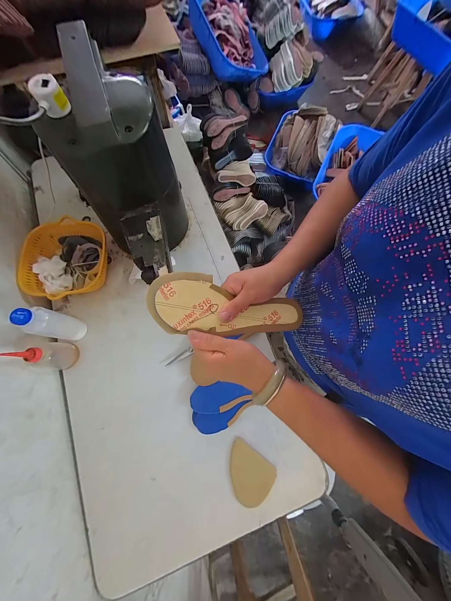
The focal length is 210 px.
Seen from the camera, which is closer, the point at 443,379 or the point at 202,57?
the point at 443,379

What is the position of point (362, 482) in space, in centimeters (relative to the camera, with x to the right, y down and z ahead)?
(15.5, 20.6, 23.8)

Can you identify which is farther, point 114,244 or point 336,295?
point 114,244

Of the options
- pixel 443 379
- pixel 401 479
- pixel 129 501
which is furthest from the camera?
pixel 129 501

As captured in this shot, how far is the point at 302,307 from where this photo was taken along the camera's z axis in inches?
13.71

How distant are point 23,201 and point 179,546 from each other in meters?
1.02

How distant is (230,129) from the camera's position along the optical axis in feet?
3.74

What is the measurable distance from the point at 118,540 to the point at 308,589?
818 millimetres

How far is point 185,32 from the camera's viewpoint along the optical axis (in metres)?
1.57

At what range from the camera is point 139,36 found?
23.07 inches

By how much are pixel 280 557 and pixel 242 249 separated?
1651 millimetres

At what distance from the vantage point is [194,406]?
502 mm

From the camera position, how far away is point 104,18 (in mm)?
541

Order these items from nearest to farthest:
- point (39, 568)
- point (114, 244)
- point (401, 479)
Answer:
point (401, 479) < point (39, 568) < point (114, 244)

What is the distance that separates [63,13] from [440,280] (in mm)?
927

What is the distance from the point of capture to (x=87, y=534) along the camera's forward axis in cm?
44.2

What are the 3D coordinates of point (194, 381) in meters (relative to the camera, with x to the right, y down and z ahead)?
(-0.078, 0.201, 0.519)

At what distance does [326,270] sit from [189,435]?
48.4 cm

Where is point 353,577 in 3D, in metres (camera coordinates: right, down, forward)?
(0.654, 1.412, 1.070)

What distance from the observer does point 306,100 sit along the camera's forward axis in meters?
1.94

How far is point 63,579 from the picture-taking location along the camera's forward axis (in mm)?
373

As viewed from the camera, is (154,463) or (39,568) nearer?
(39,568)

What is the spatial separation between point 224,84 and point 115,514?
244.0 centimetres
